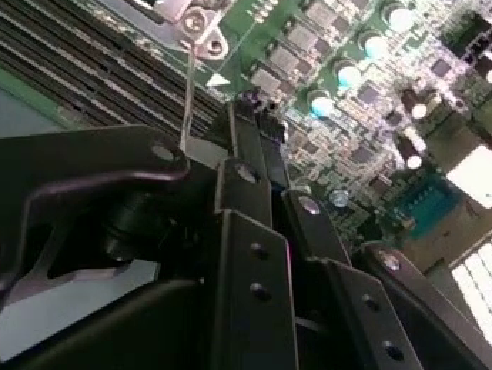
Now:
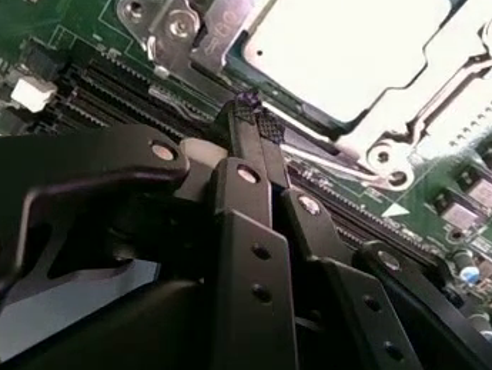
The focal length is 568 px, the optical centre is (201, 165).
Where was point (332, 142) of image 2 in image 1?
[153, 8]
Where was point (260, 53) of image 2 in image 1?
out of view
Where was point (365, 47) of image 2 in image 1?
out of view
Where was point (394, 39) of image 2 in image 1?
out of view
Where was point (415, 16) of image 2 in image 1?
out of view
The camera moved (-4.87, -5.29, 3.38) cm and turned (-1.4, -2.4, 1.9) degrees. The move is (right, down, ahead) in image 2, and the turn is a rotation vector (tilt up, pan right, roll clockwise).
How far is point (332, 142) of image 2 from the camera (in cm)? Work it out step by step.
In image 1: (153, 8)
Lens distortion: small
Without the rotation = (153, 8) rotated by (1.4, 2.4, -1.9) degrees = (171, -5)
Parallax in x = 171 - 332 = -161 px
Pixels from centre = 171 - 201 = -30 px
Depth = (focal length * move right - pixels from centre * move ahead) / parallax = (568 * (-4.87) - (-30) * 3.38) / (-161) = (-2766.16 - (-101.4)) / (-161) = -2664.76 / (-161) = 16.6 cm
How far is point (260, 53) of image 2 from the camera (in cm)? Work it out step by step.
In image 1: out of view, so can't triangulate
Estimated depth ≈ 14.9 cm
